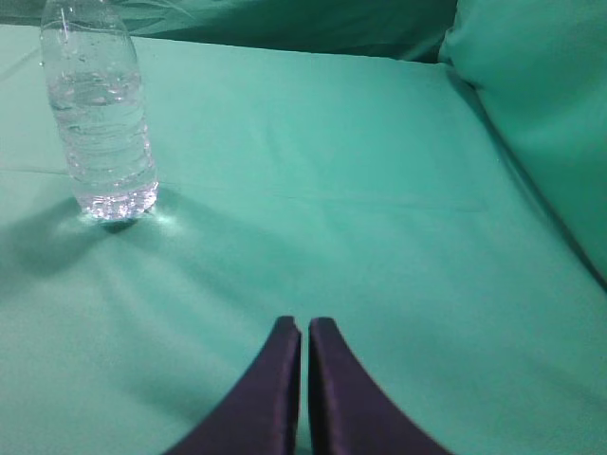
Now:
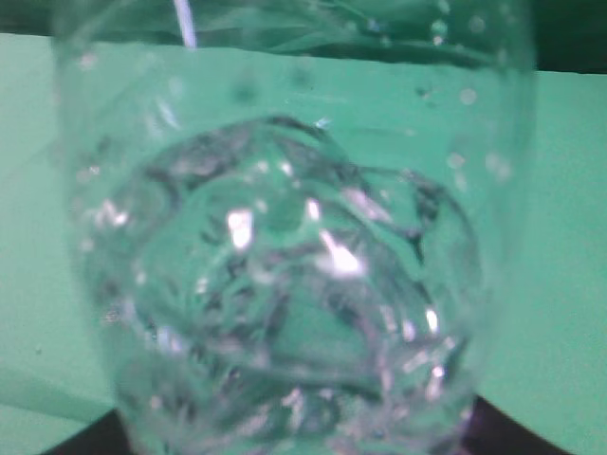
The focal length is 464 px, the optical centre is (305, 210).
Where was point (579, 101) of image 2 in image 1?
[298, 66]
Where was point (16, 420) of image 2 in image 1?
[5, 173]
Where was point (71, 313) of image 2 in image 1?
[21, 145]
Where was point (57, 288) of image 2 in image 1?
[11, 138]
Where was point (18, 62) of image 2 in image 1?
out of view
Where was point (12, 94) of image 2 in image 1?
out of view
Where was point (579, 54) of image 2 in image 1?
[316, 42]
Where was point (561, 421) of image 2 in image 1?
[223, 165]
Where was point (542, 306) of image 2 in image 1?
[234, 138]
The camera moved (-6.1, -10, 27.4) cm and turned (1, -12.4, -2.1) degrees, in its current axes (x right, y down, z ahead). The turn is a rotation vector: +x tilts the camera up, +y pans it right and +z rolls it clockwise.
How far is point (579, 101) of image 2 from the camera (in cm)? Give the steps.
Same point in image 1: (298, 66)
Lens distortion: small
Corrected for the turn = (298, 66) rotated by (-1, 12.4, 2.1) degrees = (405, 74)
Disparity in x = 405 - 579 = -174 px
Pixels from centre = 405 - 305 = 100 px
Depth = (focal length * move right - pixels from centre * move ahead) / disparity = (464 * (-6.1) - 100 * 27.4) / (-174) = (-2830.4 - 2740) / (-174) = -5570.4 / (-174) = 32.0 cm
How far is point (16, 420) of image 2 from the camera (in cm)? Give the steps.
Same point in image 1: (5, 173)
Lens distortion: small
Corrected for the turn = (5, 173) rotated by (-1, 12.4, 2.1) degrees = (133, 176)
Disparity in y = 176 - 420 = -244 px
Pixels from centre = 176 - 210 = -34 px
Depth = (focal length * move down - pixels from centre * move ahead) / disparity = (464 * (-10) - (-34) * 27.4) / (-244) = (-4640 - (-931.6)) / (-244) = -3708.4 / (-244) = 15.2 cm
